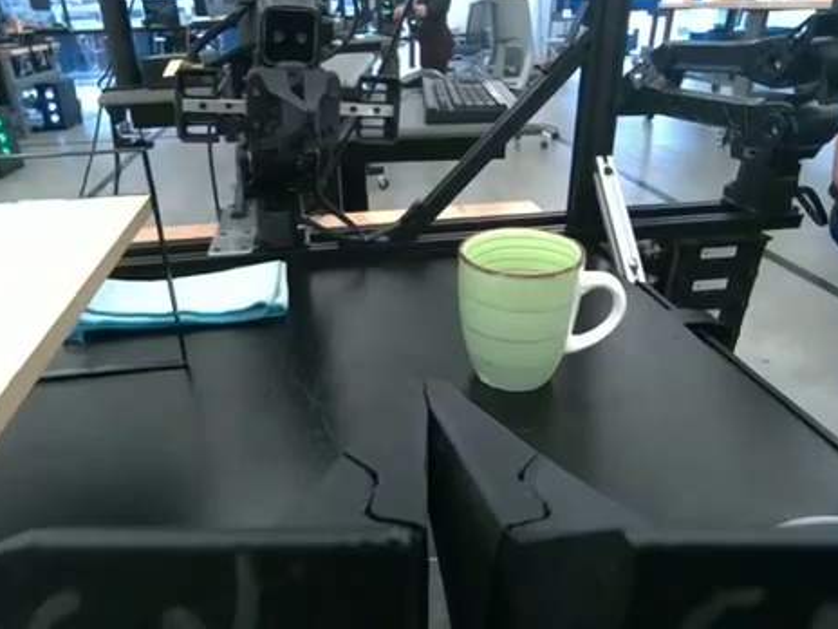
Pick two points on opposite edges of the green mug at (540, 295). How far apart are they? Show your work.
Actual span ≈ 11.7 cm
Opposite edges: (540, 232), (540, 385)
Span in pixels = 385 - 232 = 153 px
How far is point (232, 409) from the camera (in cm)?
43.9
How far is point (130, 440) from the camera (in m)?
0.41
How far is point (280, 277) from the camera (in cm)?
61.1
